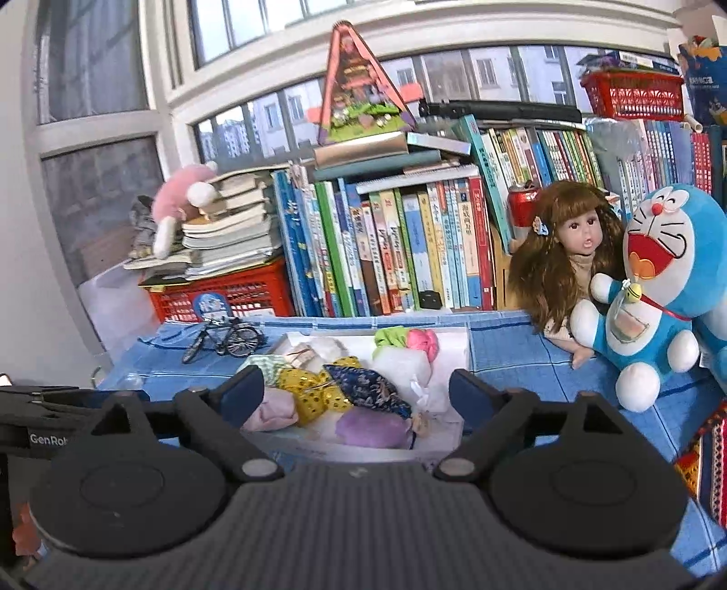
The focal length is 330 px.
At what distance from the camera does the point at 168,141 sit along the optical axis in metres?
0.754

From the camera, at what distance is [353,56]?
515 mm

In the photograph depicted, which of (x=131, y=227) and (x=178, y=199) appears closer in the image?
(x=178, y=199)

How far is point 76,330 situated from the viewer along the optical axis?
1.624 ft

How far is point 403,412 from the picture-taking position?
1.095 ft

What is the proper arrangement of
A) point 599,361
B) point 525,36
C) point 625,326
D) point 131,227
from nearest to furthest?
point 625,326
point 599,361
point 525,36
point 131,227

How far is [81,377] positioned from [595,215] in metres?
0.916

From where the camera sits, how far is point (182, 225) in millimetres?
586

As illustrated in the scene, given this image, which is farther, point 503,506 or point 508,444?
point 508,444

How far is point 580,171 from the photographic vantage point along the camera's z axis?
0.468 metres

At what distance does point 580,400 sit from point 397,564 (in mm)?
69

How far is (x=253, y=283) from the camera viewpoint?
1.985 feet

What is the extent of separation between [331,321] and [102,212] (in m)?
0.579

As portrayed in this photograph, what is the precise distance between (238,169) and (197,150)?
13.4 cm

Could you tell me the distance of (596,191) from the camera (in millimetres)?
350

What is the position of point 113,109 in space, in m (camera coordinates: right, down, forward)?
(-0.612, -0.448, 0.588)

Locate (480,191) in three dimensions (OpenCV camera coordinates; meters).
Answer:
(0.184, -0.146, 0.475)

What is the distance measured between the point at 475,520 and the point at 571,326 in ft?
1.399

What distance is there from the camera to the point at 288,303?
617 mm

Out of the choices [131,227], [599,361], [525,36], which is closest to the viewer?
[599,361]

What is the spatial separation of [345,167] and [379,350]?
306 mm

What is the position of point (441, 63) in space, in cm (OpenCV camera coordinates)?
(19.1, -51.9, 64.0)
